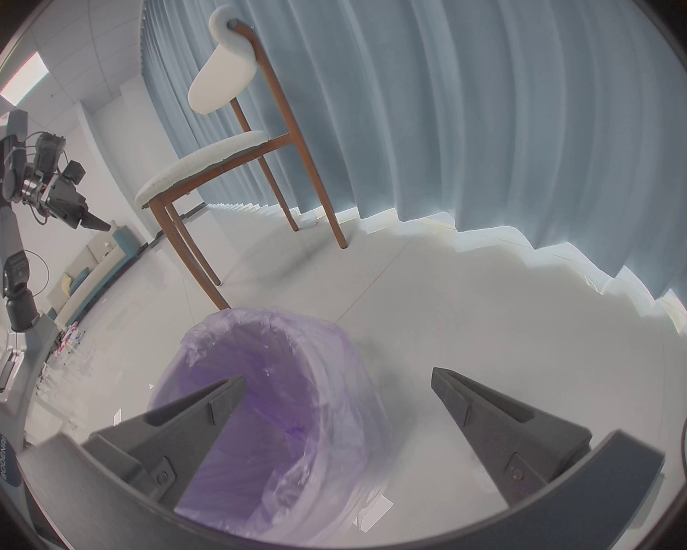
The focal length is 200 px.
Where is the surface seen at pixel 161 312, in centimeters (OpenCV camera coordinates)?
(-92.1, 18.6, 78.7)

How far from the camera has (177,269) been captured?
113.3cm

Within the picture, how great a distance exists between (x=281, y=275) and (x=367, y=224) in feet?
1.223

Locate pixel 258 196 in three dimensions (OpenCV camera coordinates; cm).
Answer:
(-59.7, -55.2, 129.1)

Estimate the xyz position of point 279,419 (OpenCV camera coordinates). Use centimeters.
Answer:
(-9.4, 21.2, 24.7)

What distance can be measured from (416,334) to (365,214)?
0.505 m

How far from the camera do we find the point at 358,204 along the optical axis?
720 millimetres

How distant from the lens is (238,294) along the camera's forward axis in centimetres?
67.6

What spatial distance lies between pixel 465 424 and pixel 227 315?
0.242 m

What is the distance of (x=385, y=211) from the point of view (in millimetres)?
785

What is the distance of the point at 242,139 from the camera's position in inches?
14.26

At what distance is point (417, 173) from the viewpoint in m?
0.525

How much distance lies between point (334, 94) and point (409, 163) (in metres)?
0.309

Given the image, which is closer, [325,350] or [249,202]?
[325,350]

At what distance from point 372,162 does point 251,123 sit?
61.4 cm

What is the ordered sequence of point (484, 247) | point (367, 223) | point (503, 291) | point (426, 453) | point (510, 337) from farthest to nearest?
point (367, 223) > point (484, 247) > point (503, 291) > point (510, 337) > point (426, 453)

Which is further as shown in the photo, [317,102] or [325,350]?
[317,102]

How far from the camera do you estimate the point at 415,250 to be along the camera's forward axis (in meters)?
0.572

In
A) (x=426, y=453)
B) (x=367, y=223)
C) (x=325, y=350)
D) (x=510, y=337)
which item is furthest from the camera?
(x=367, y=223)

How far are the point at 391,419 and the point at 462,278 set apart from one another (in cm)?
35.1

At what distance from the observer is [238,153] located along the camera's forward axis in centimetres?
38.8

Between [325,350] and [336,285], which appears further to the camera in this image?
[336,285]

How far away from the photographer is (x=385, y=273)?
1.771 feet
